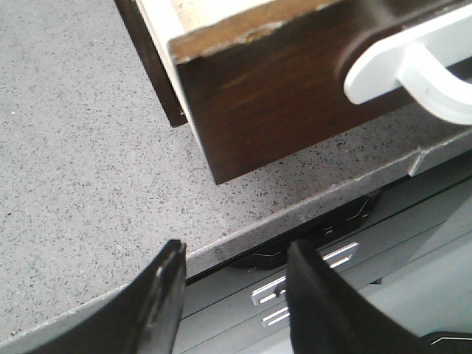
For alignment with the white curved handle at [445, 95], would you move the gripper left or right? right
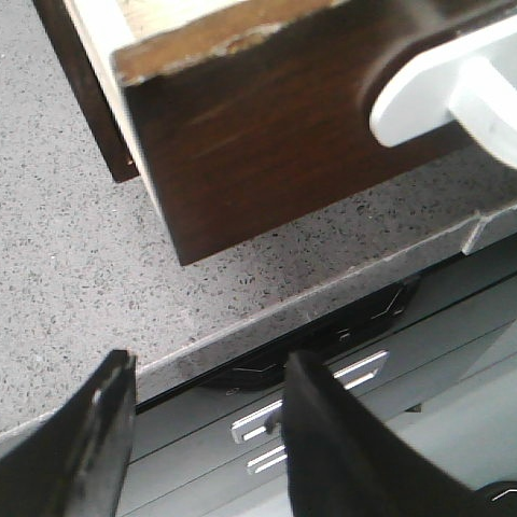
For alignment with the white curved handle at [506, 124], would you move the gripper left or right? right
